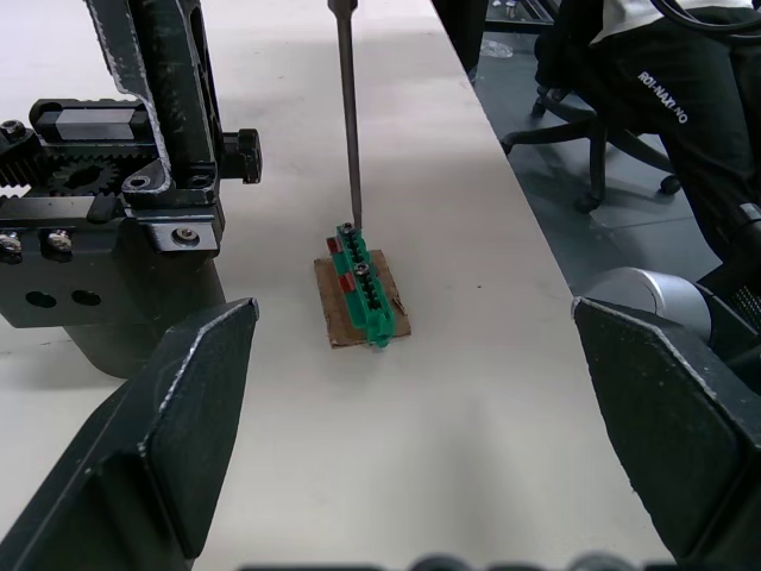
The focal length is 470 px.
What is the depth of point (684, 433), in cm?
6.7
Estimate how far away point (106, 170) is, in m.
0.118
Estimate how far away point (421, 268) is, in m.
0.180
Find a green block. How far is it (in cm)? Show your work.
Location: (369, 306)
Opposite edges: (344, 293), (378, 279)
Span in pixels = √((378 - 344)² + (293 - 279)²) = 37 px
Real span ≈ 1.3 cm
Distance from the camera = focal length · real span / span in pixels = 470 · 1.3 / 37 = 16.5 cm
